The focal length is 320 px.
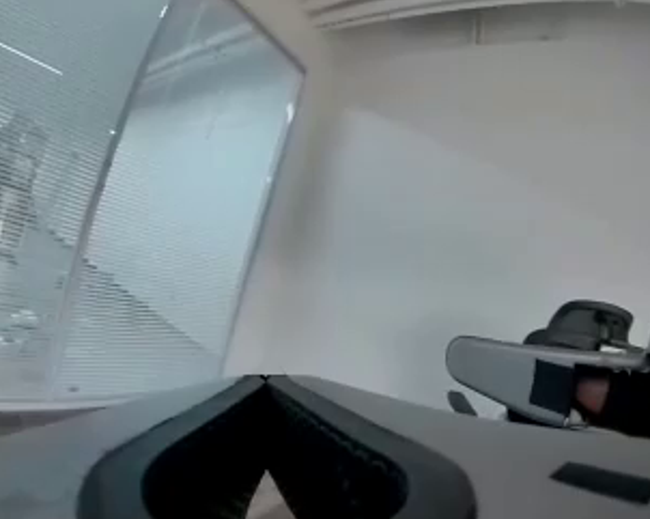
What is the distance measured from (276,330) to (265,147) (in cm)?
123.3

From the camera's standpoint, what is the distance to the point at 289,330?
2179 millimetres

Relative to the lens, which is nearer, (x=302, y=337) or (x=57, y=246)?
(x=57, y=246)

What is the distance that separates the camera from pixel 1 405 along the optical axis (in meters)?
0.93

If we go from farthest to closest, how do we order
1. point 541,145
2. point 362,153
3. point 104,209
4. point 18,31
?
point 362,153
point 541,145
point 104,209
point 18,31

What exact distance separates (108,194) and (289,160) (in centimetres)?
124.5

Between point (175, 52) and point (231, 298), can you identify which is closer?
point (175, 52)

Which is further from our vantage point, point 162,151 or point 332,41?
point 332,41

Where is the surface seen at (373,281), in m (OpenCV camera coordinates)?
(0.288, 0.129, 1.968)

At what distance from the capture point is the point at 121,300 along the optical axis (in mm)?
1373

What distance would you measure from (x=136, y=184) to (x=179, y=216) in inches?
11.74

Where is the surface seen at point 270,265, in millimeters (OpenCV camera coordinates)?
(-370, 48, 2203)

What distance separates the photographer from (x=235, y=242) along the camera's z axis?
1.92m

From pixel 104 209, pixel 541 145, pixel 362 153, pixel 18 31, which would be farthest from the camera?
pixel 362 153

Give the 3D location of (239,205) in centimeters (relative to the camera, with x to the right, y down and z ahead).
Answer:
(-50.7, -32.3, 188.7)

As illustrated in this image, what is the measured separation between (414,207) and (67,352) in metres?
1.98

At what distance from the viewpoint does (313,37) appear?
205.0 cm

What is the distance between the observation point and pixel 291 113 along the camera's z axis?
2059 mm

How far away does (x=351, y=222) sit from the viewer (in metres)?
2.08

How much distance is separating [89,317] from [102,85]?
1.07 m

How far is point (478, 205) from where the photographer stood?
1746mm

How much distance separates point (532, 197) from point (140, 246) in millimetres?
2012

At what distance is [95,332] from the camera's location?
4.231 feet
